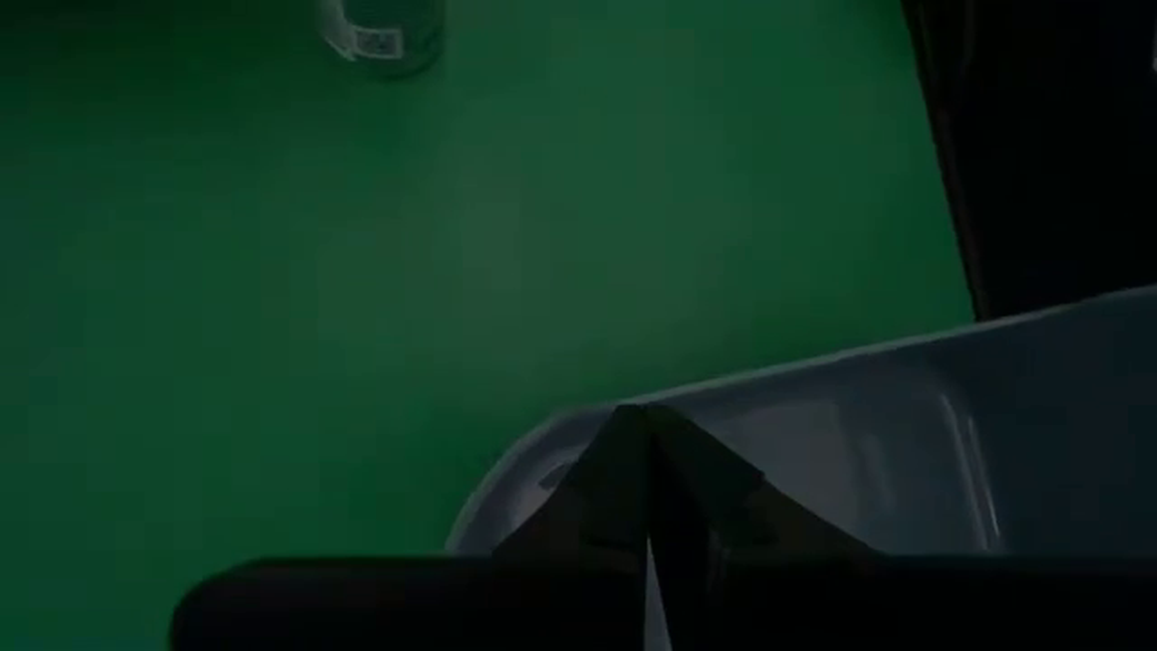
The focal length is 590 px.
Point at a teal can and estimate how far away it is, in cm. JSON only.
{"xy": [384, 33], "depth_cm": 22.8}
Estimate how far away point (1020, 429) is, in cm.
26.0
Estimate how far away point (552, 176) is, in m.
0.270
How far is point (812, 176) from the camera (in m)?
0.304
